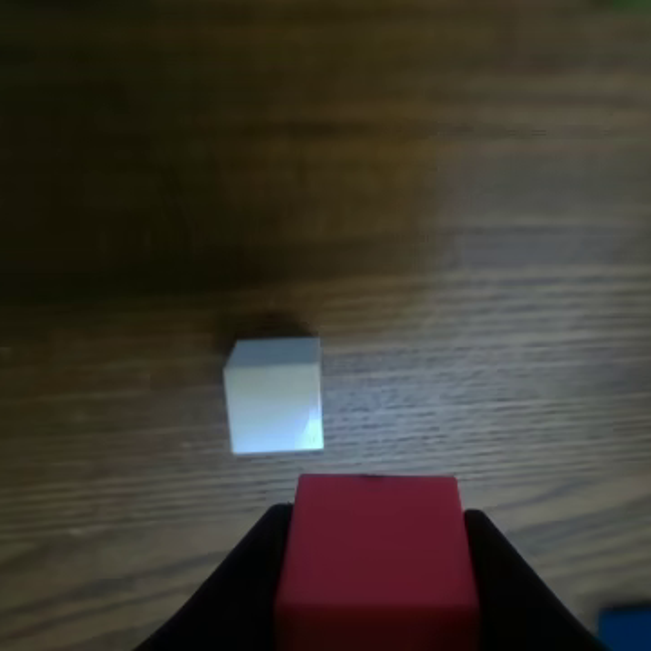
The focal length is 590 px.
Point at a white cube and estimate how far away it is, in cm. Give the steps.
Position in the image: (275, 396)
Edge pixels: (270, 339), (276, 451)
Size in pixels = sqrt((276 - 270)^2 + (451 - 339)^2) = 112 px
Physical size: about 3.3 cm
Distance from the camera = focal length * physical size / size in pixels = 590 * 3.3 / 112 = 17.4 cm
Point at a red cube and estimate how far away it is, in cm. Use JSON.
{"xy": [378, 570], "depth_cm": 7.6}
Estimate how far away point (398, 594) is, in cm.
7.3
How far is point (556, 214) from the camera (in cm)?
18.0
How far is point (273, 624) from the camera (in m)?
0.073
